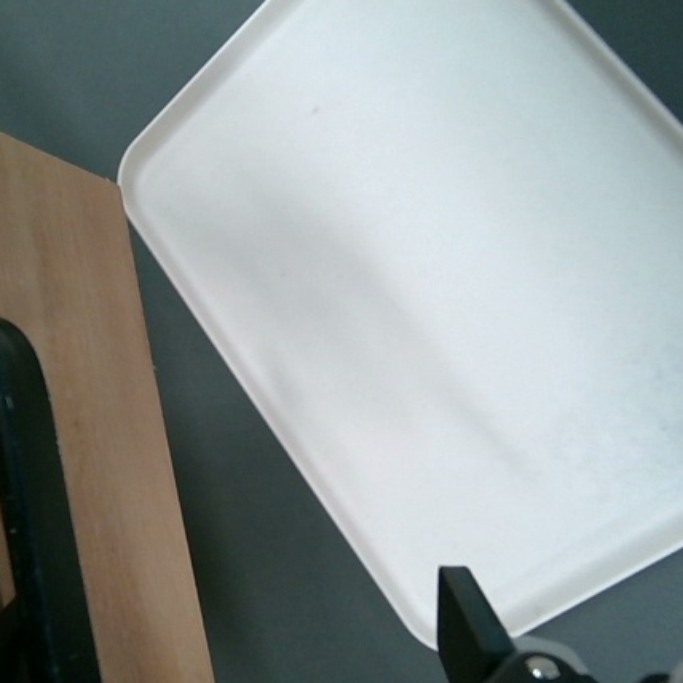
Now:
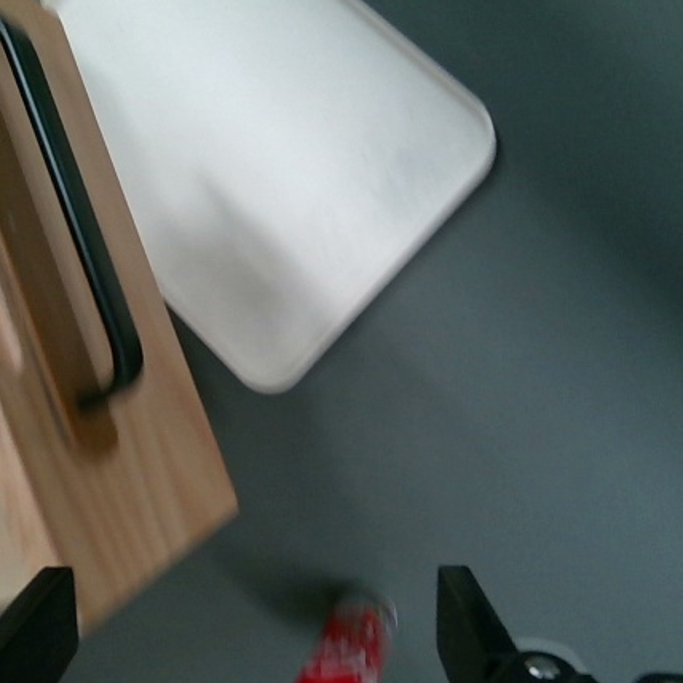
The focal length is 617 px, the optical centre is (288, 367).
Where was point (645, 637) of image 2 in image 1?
out of view
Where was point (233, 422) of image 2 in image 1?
[380, 674]
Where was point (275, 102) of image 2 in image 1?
[533, 266]
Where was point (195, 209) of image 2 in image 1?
[382, 382]
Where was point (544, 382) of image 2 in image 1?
out of view
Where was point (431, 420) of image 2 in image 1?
out of view
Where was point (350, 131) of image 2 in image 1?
[644, 332]
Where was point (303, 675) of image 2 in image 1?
out of view
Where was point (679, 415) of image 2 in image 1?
out of view
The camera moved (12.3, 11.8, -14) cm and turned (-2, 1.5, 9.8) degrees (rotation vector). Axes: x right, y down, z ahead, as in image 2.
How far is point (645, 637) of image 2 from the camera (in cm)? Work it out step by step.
In image 1: out of view, so can't triangulate
Estimated depth ~ 43.6 cm
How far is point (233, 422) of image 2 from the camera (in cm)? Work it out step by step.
In image 1: (380, 674)
Lens distortion: small
Corrected for the turn = (380, 674) rotated by (2, -1.5, -9.8) degrees = (410, 628)
Shift in y = 628 - 422 = 206 px
Pixels from centre = 628 - 367 = 261 px
Depth = (focal length * move down - pixels from centre * move ahead) / shift = (617 * 11.8 - 261 * (-14)) / 206 = (7280.6 - (-3654)) / 206 = 10934.6 / 206 = 53.1 cm
